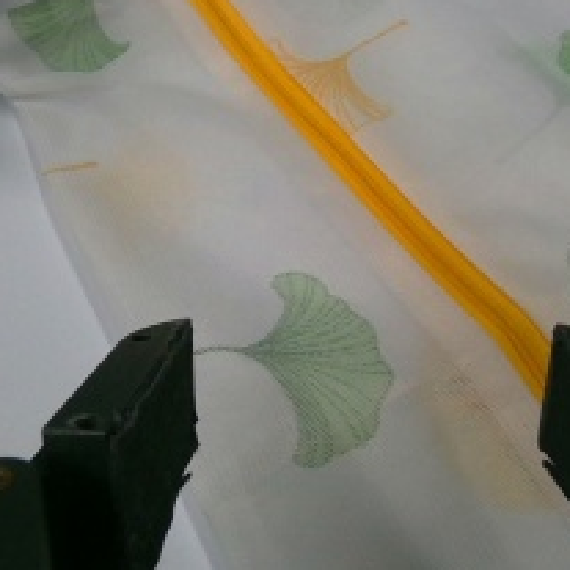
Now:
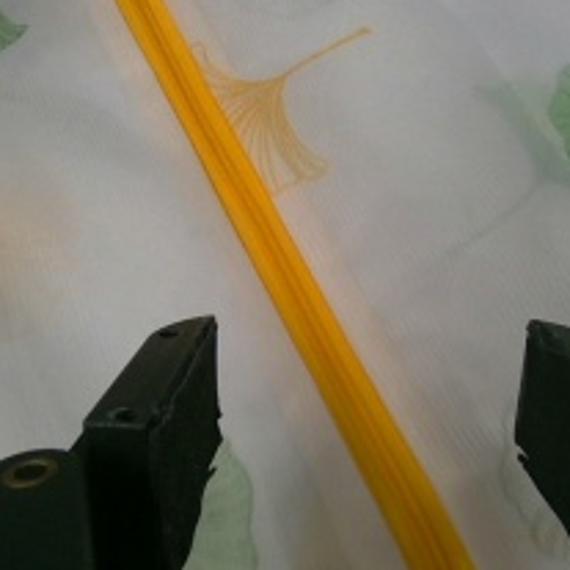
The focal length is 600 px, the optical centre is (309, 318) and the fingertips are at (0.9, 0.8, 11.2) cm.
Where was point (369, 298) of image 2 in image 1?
[441, 193]
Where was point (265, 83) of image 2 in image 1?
[331, 62]
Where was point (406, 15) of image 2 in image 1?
[433, 10]
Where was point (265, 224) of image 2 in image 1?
[348, 154]
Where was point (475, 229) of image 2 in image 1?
[514, 142]
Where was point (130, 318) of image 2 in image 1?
[247, 232]
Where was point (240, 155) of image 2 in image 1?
[319, 111]
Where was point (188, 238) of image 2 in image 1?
[286, 172]
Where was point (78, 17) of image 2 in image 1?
[171, 34]
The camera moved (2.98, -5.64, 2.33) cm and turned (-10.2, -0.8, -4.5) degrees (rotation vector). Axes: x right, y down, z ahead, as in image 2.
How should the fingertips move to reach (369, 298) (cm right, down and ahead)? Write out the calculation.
Same point in image 1: (441, 193)
Lens distortion: small
Corrected for the turn = (441, 193) rotated by (10.2, 0.8, 4.5) degrees = (472, 87)
Disparity in y = 87 - 298 = -211 px
Pixels from centre = 87 - 318 = -231 px
Depth = (focal length * move down - pixels from centre * move ahead) / disparity = (600 * (-5.64) - (-231) * 2.33) / (-211) = (-3384 - (-538.23)) / (-211) = -2845.77 / (-211) = 13.5 cm
Right of the camera = (x - centre x) * depth / focal length = (369 - 309) * 13.5 / 600 = 1.4 cm
Down from the camera = (y - centre y) * depth / focal length = (298 - 318) * 13.5 / 600 = -0.5 cm
Offset = (right, down, depth) - fingertips = (1.4, -0.5, 13.5) - (0.9, 0.8, 11.2) = (0.5, -1.3, 2.3) cm
Between the fingers? no
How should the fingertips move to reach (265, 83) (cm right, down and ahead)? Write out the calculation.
Same point in image 1: (331, 62)
Lens distortion: small
Corrected for the turn = (331, 62) rotated by (10.2, 0.8, 4.5) degrees = (369, -73)
Disparity in y = -73 - 83 = -156 px
Pixels from centre = -73 - 318 = -391 px
Depth = (focal length * move down - pixels from centre * move ahead) / disparity = (600 * (-5.64) - (-391) * 2.33) / (-156) = (-3384 - (-911.03)) / (-156) = -2472.97 / (-156) = 15.9 cm
Right of the camera = (x - centre x) * depth / focal length = (265 - 309) * 15.9 / 600 = -1.2 cm
Down from the camera = (y - centre y) * depth / focal length = (83 - 318) * 15.9 / 600 = -6.2 cm
Offset = (right, down, depth) - fingertips = (-1.2, -6.2, 15.9) - (0.9, 0.8, 11.2) = (-2.1, -7.0, 4.7) cm
Between the fingers? no
